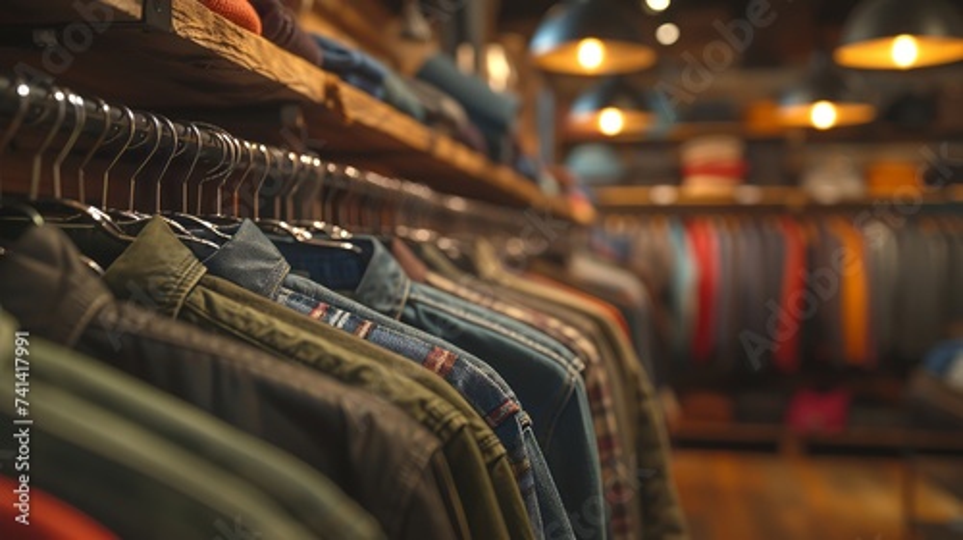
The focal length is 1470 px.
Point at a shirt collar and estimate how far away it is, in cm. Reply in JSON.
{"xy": [155, 270], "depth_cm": 136.8}
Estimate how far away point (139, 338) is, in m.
1.283
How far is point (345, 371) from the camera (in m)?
1.360
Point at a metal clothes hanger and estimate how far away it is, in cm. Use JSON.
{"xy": [183, 216], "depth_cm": 152.9}
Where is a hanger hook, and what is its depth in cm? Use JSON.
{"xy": [47, 143], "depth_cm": 132.7}
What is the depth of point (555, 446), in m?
1.720
